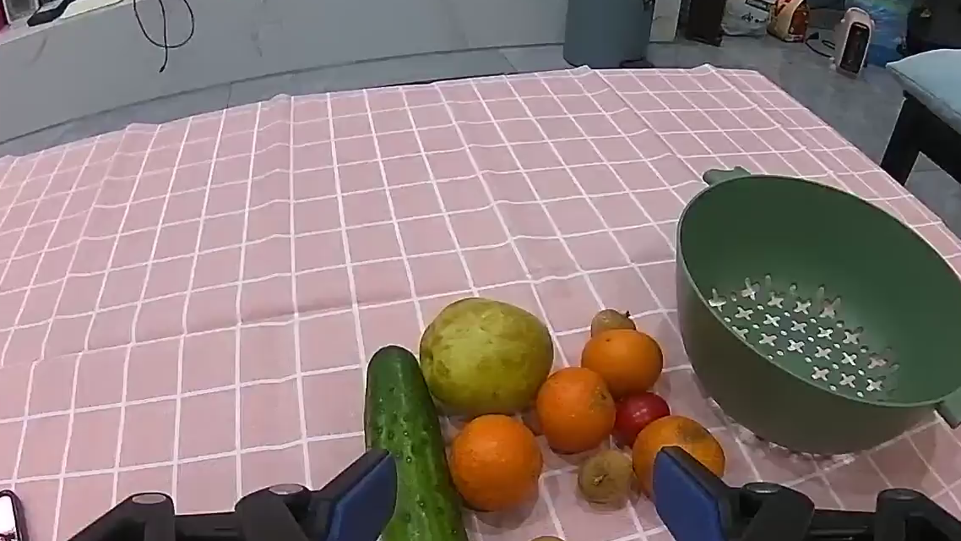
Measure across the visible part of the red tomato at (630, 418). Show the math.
Physical span ≈ 3.1 cm
Endpoints: (614, 432), (658, 395)
Span in pixels = √((658 - 614)² + (432 - 395)²) = 57 px
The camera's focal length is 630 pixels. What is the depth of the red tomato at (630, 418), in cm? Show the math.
Depth = focal length · physical span / span in pixels = 630 · 3.1 / 57 = 34.3 cm
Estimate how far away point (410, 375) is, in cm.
32.3
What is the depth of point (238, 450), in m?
0.32
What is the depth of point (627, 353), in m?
0.34
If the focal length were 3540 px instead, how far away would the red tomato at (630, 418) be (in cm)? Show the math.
Depth = focal length · physical span / span in pixels = 3540 · 3.1 / 57 = 192.5 cm
